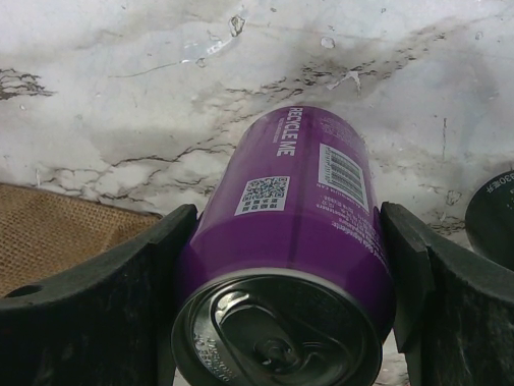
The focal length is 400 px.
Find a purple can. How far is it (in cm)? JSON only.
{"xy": [286, 286], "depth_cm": 9.4}
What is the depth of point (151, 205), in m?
0.22
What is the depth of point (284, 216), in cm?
10.5
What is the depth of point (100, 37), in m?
0.19
